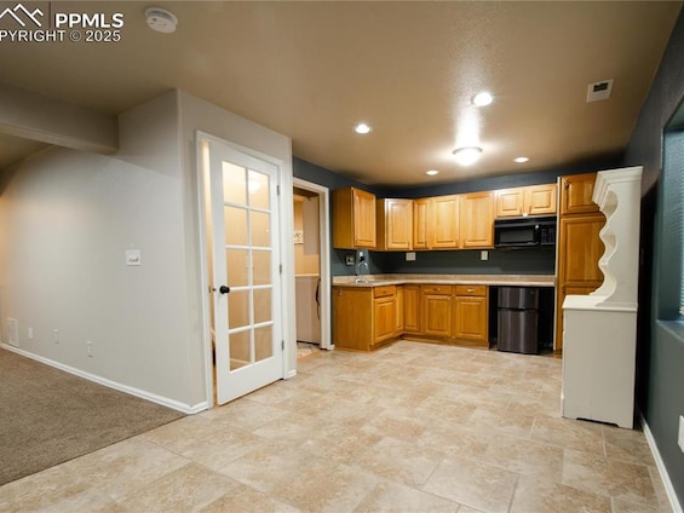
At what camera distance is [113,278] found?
3.07 metres

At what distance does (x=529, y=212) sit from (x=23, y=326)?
6703mm

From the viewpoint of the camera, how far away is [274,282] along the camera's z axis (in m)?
3.25

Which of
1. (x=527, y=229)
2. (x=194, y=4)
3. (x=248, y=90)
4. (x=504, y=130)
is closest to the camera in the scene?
(x=194, y=4)

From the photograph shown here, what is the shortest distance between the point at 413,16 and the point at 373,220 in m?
3.31

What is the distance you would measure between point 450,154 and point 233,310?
2.91 meters

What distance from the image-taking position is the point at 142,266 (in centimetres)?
281

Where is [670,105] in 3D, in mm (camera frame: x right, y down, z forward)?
(1814, -832, 1716)

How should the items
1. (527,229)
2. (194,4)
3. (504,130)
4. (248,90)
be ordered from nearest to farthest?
(194,4)
(248,90)
(504,130)
(527,229)

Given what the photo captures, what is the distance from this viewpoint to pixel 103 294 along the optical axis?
3179 mm

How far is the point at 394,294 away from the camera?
474cm

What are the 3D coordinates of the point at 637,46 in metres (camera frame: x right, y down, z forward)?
(1.71, -1.22, 1.81)

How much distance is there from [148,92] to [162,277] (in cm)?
140

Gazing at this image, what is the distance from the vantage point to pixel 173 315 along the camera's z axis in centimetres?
262

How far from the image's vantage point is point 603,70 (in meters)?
2.07

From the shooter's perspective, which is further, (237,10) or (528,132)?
(528,132)

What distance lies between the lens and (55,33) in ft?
6.19

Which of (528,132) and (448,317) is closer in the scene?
(528,132)

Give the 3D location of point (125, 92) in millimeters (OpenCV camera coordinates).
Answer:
(-1600, -1218, 2535)

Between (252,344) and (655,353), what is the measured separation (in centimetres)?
297

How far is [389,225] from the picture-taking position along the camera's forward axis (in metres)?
5.08

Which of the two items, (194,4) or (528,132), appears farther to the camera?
(528,132)

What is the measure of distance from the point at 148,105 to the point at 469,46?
2424 millimetres
